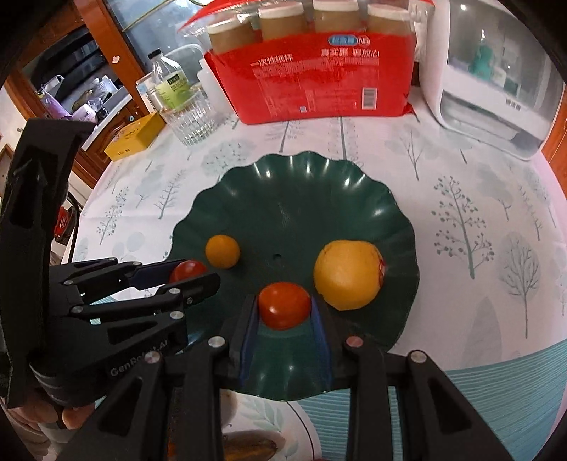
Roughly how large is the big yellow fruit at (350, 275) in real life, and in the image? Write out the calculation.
Actual size ≈ 5.2 cm
Edges: (312, 274), (384, 277)
Apparent size = √((384 − 312)² + (277 − 274)²) = 72 px
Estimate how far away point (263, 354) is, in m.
0.165
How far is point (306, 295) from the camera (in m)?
0.114
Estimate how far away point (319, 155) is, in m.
0.221
